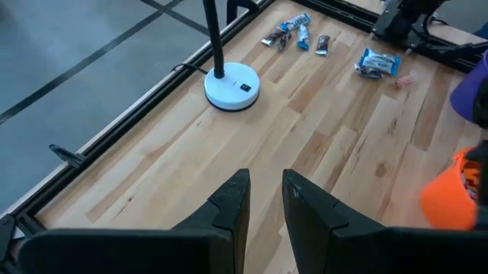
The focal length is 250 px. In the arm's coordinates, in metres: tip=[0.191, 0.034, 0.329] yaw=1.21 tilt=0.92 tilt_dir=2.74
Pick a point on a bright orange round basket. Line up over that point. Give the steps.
Bright orange round basket: at (447, 205)
Going straight down, the gripper lands at: (242, 265)
Gap right in the image ≈ 0.328 m
Gap up in the image ≈ 0.081 m
Image right, in the arm's axes = (cos(yaw), sin(yaw)) = (cos(1.21), sin(1.21)) = (0.353, 0.936)
Image up, in the arm's axes = (-sin(yaw), cos(yaw)) = (-0.936, 0.353)
Move = gap right × image right + gap up × image up = 0.328 × (0.353, 0.936) + 0.081 × (-0.936, 0.353) = (0.040, 0.336) m
New position = tip + move = (0.191, 0.034) + (0.040, 0.336) = (0.231, 0.370) m
Length of the move = √(0.040² + 0.336²) = 0.338 m
Lined up to begin with (within 0.02 m)? 0.338 ≥ 0.02, so no
